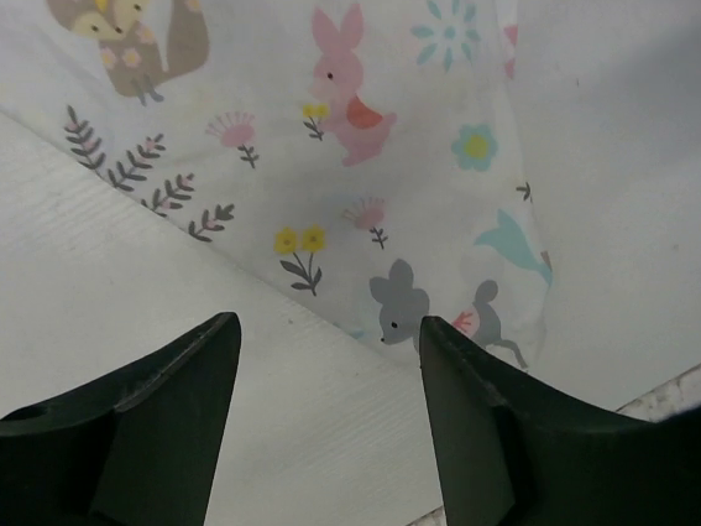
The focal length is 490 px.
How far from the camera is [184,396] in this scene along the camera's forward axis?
10.2 centimetres

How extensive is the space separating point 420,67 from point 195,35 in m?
0.117

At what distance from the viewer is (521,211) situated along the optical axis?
291mm

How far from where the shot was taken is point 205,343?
116mm

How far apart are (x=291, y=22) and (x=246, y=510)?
0.957 ft

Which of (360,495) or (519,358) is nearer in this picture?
(519,358)

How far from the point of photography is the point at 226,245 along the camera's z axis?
0.874 ft

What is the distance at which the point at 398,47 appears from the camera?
0.847ft

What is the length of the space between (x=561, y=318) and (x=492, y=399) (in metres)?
0.260

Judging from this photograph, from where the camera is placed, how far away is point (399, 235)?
11.11 inches

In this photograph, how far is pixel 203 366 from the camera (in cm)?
11.5

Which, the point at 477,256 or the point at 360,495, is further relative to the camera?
the point at 360,495

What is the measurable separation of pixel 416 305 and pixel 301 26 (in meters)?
0.164

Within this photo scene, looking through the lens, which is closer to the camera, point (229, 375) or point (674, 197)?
point (229, 375)

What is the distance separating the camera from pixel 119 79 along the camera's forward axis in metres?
0.235

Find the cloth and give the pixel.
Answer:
(365,125)

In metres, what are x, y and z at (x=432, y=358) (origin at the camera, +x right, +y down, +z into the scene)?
(0.022, 0.026, 0.132)

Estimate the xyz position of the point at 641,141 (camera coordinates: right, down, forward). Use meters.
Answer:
(0.179, -0.075, 0.296)
